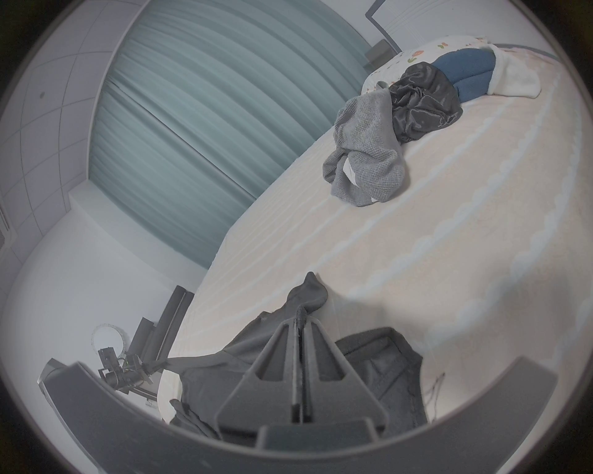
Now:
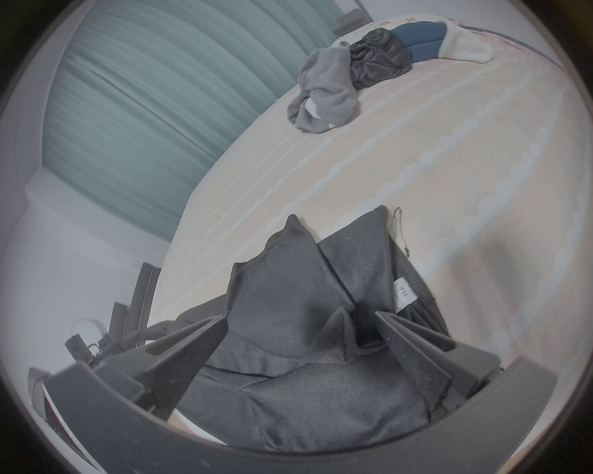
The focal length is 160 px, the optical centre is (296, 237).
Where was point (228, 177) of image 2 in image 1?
[262, 229]
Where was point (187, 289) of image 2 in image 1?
[210, 343]
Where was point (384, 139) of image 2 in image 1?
[445, 241]
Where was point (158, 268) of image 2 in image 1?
[191, 293]
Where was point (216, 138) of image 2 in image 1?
[255, 178]
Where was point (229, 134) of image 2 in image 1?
[268, 175]
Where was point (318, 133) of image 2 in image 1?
[357, 206]
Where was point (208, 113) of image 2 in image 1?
[247, 154]
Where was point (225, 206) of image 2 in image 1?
[256, 267]
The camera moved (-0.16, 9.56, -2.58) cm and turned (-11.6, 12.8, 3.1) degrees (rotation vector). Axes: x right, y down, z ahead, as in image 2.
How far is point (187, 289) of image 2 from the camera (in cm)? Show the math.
Same point in image 1: (210, 343)
Lens distortion: too large to triangulate
Estimated depth ~ 38.6 cm
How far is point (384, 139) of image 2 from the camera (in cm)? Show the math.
Same point in image 1: (445, 241)
Lens distortion: too large to triangulate
Estimated depth ~ 16.9 cm
